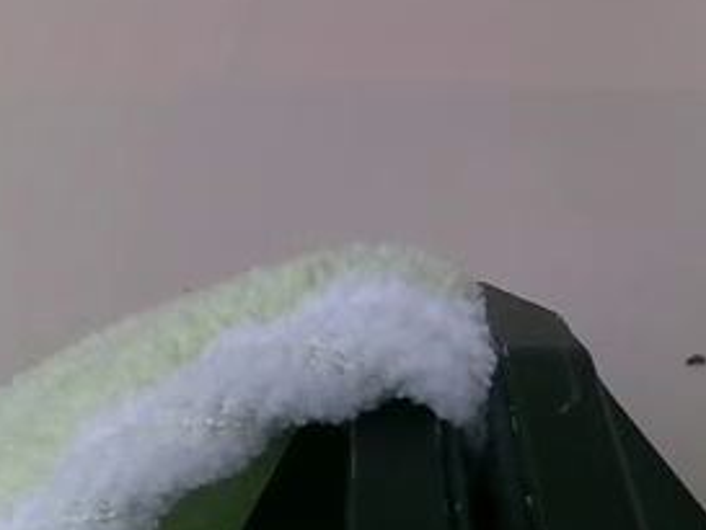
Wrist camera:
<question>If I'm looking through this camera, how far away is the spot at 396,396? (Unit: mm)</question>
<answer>70 mm</answer>
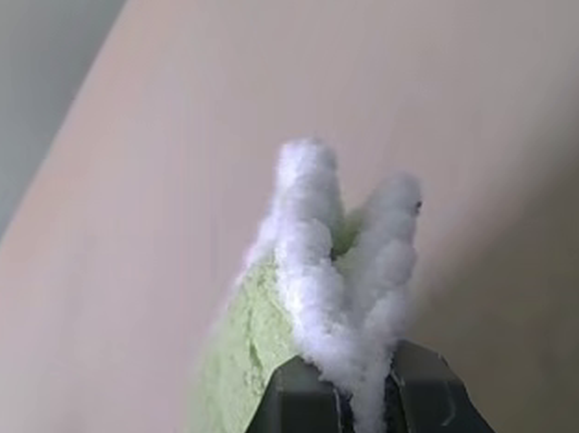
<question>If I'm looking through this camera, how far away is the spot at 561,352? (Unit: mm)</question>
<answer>166 mm</answer>
